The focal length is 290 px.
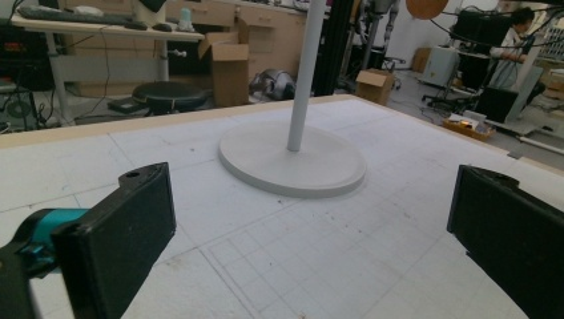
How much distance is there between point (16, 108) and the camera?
4.192 ft

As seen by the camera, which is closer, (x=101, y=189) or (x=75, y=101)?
(x=101, y=189)

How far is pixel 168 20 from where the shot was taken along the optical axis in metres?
1.68

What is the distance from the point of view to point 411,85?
14.404 ft

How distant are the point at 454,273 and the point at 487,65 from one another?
4250 mm

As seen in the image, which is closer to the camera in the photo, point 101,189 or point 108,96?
point 101,189

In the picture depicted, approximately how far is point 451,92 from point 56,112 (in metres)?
4.33

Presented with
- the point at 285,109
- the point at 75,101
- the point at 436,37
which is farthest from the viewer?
the point at 436,37

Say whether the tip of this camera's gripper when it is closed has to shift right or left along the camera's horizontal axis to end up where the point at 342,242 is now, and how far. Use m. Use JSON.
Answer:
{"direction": "right", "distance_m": 0.048}

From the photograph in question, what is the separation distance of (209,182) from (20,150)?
0.729ft

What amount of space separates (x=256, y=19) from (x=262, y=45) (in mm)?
265

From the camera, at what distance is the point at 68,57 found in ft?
5.41

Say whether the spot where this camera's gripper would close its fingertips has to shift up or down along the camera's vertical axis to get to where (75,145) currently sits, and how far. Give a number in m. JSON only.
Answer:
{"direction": "up", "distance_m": 0.023}

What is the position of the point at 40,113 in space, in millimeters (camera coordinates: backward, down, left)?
(-1656, -261, 1394)

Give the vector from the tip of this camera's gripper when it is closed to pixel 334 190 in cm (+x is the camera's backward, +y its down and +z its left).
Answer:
(-22.4, 3.1, -5.2)

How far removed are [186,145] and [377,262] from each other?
11.14 inches

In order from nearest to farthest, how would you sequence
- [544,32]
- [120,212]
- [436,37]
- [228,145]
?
[120,212] < [228,145] < [544,32] < [436,37]

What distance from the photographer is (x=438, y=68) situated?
417.2 cm

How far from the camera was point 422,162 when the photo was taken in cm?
47.5

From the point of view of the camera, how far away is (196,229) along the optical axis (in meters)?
0.26

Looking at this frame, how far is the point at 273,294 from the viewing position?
209 millimetres

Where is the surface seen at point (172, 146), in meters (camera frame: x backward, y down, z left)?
(-0.392, -0.016, 0.148)

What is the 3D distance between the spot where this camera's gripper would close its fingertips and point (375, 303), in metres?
0.16

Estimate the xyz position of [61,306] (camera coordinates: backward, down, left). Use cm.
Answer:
(-17.8, 9.2, 13.6)

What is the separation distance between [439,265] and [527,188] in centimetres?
31.4

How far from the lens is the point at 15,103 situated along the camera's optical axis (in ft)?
4.17
